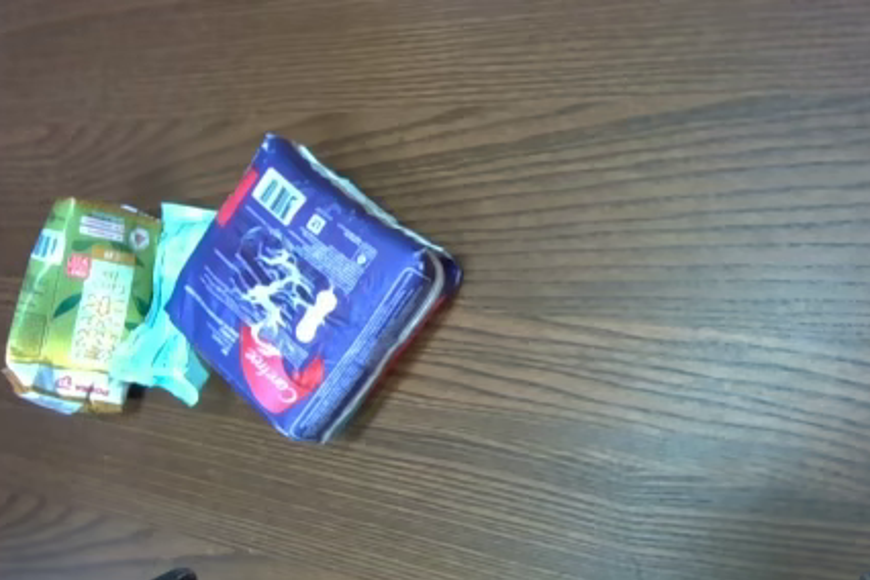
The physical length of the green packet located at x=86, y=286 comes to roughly fourteen centimetres.
